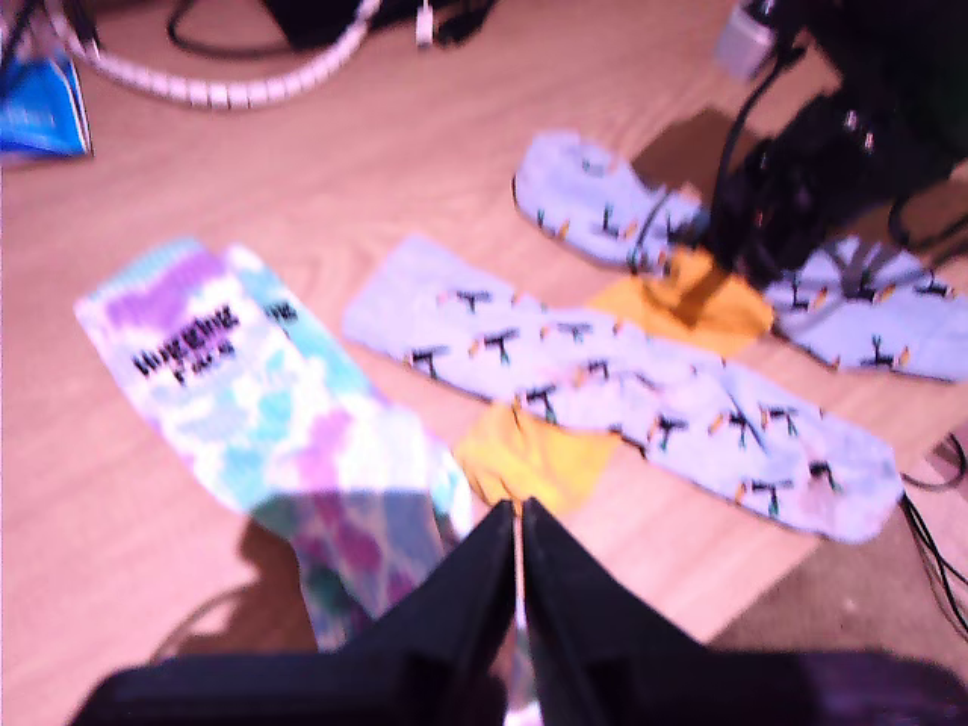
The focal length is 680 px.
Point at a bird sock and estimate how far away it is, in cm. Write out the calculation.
Pixel: (701, 416)
Edge pixels: (370, 281), (896, 500)
Apparent size = √((896 − 370)² + (500 − 281)²) = 570 px
Real size ≈ 30.3 cm
Depth = focal length × real size ÷ apparent size = 680 × 30.3 ÷ 570 = 36.1 cm
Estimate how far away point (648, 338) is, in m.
0.376
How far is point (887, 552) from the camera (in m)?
1.148
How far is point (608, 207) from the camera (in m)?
0.427
